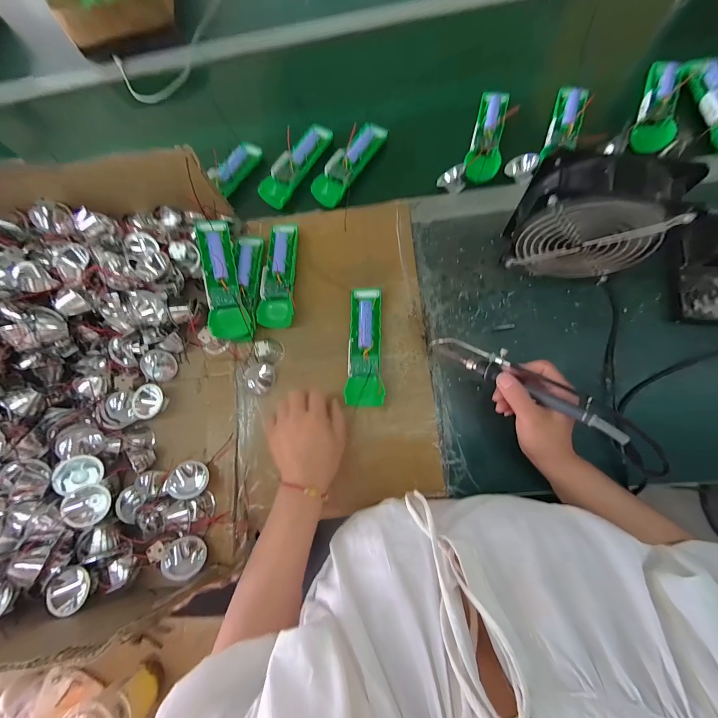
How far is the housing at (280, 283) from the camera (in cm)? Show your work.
Opposite edges: (280, 225), (274, 329)
Real size ≈ 15.6 cm
Apparent size = √((280 - 274)² + (329 - 225)²) = 104 px
Focal length ≈ 310 px
Depth = focal length · real size / apparent size = 310 · 15.6 / 104 = 46.5 cm
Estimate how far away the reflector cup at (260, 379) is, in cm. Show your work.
Opposite edges: (243, 377), (276, 377)
Real size ≈ 4.6 cm
Apparent size = 276 - 243 = 33 px
Depth = focal length · real size / apparent size = 310 · 4.6 / 33 = 43.2 cm
